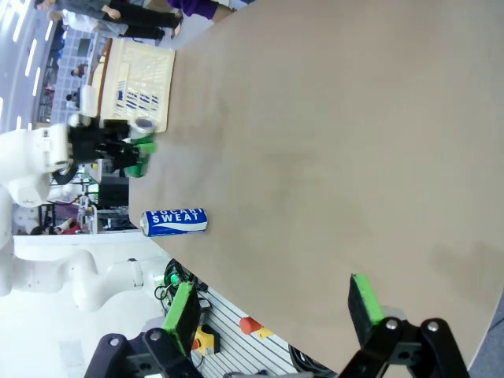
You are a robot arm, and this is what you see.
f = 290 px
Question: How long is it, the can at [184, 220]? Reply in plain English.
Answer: About 0.126 m.

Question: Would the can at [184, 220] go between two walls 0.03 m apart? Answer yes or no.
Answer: No.

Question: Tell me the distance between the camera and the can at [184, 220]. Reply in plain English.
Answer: The depth is 0.517 m.

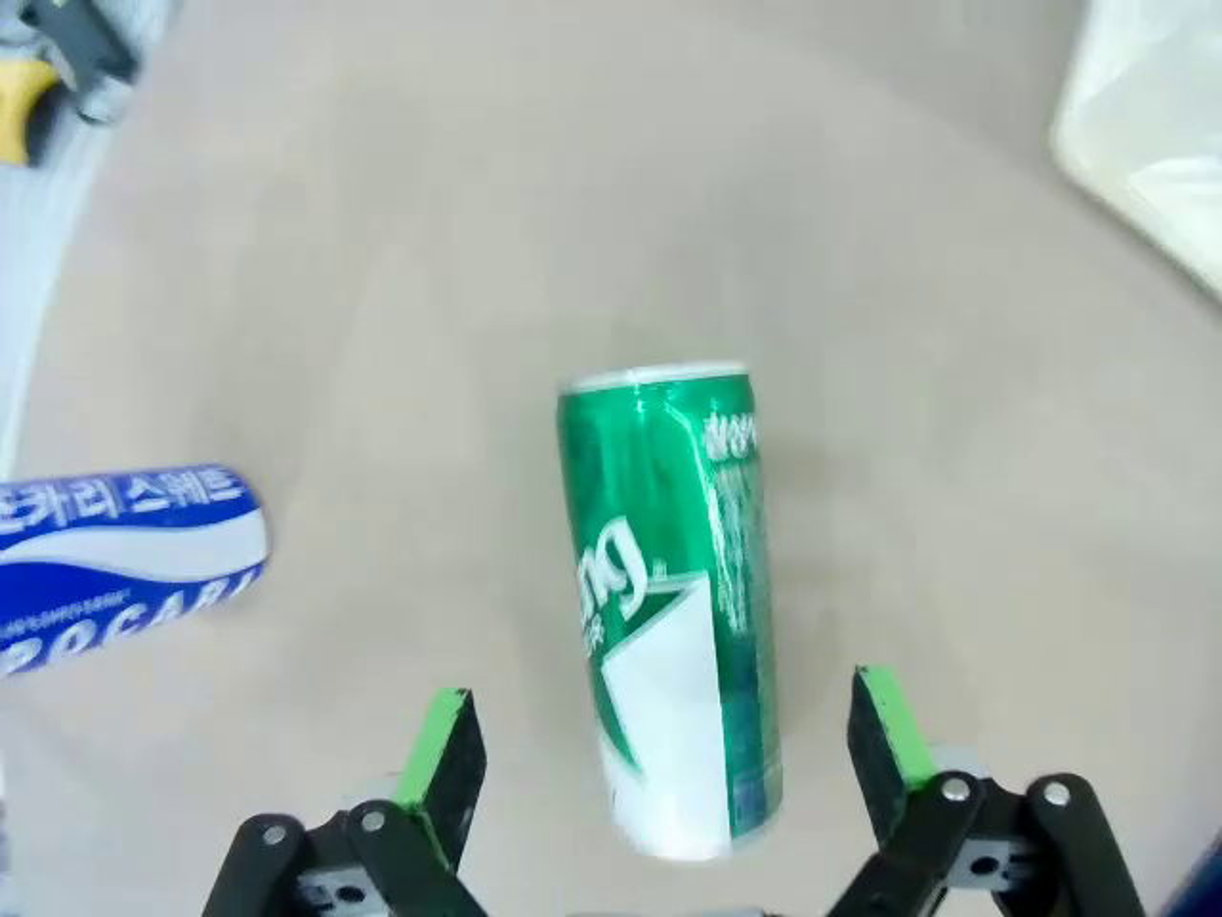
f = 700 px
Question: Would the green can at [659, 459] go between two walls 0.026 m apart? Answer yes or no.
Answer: No.

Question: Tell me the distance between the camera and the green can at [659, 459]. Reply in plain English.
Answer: The depth is 0.138 m.

